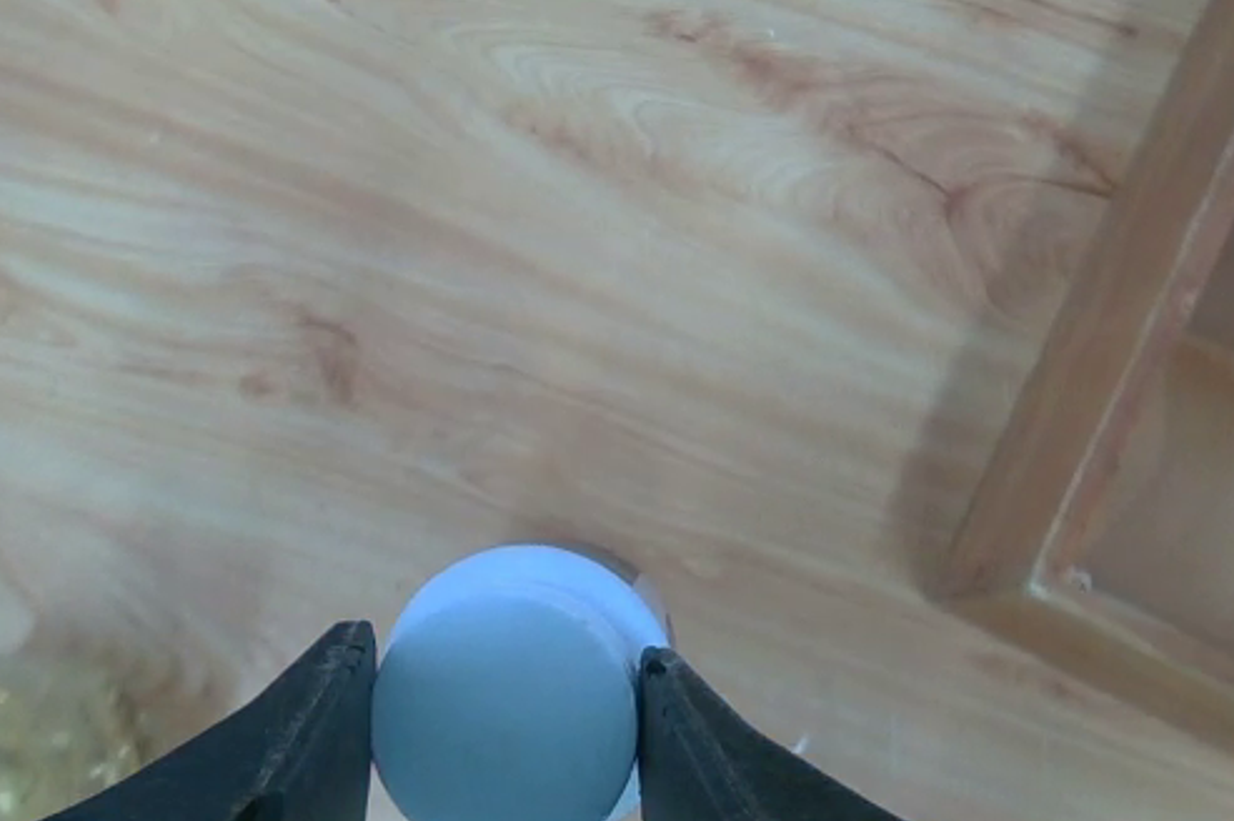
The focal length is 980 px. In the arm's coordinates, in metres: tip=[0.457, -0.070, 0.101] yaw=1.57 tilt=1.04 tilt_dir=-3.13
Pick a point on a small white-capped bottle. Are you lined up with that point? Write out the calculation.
Small white-capped bottle: pixel (501, 732)
Going straight down, the gripper lands at: (511, 663)
Offset right in the image ≈ -0.001 m
Offset up in the image ≈ -0.010 m
Image right, in the arm's axes = (cos(yaw), sin(yaw)) = (cos(1.57), sin(1.57)) = (0.001, 1.000)
Image up, in the arm's axes = (-sin(yaw), cos(yaw)) = (-1.000, 0.001)
Move = offset right · image right + offset up · image up = -0.001 · (0.001, 1.000) + (-0.010) · (-1.000, 0.001) = (0.010, -0.001) m
Goal = tip + move = (0.457, -0.070) + (0.010, -0.001) = (0.467, -0.071) m
Distance to move = √(0.010² + (-0.001)²) = 0.010 m
Lined up (within 0.02 m)? 0.010 < 0.02, so yes
